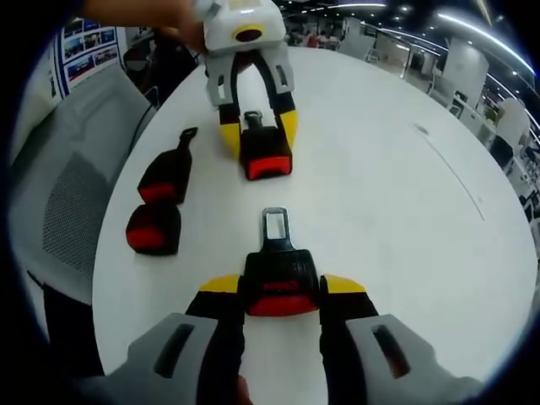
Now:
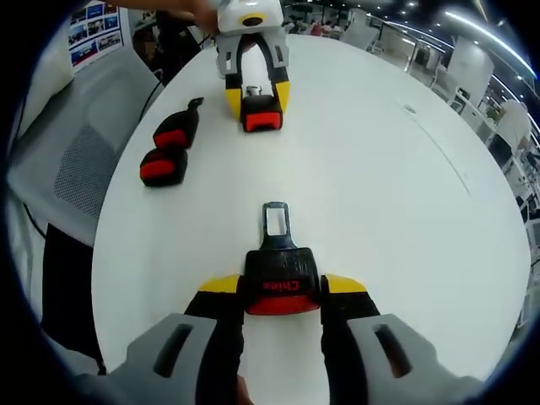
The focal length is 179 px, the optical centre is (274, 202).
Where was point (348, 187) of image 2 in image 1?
[372, 248]
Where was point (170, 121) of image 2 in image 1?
[158, 168]
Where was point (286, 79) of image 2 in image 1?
[292, 108]
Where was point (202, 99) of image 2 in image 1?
[195, 130]
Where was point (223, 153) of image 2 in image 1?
[223, 211]
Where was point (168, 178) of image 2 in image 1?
[158, 250]
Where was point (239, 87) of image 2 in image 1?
[236, 120]
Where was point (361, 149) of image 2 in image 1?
[382, 192]
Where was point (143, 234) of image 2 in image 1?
[141, 310]
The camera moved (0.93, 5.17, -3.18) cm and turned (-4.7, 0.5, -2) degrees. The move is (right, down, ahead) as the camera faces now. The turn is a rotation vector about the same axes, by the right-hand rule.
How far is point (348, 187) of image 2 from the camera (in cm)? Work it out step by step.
Same point in image 1: (372, 248)
Lens distortion: too large to triangulate
Depth by eye ≈ 18.7 cm
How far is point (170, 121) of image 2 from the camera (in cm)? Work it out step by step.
Same point in image 1: (158, 168)
Lens distortion: too large to triangulate
Depth by eye ≈ 18.7 cm
